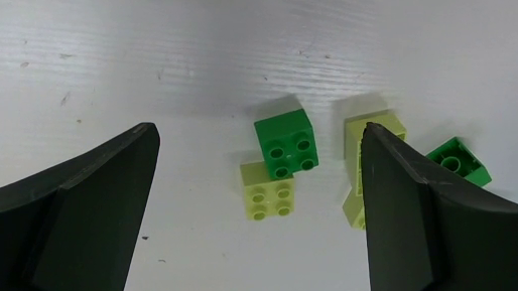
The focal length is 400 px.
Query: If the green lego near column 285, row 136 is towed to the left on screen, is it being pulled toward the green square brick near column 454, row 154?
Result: no
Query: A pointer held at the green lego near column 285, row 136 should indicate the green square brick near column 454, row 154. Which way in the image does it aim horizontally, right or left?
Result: right
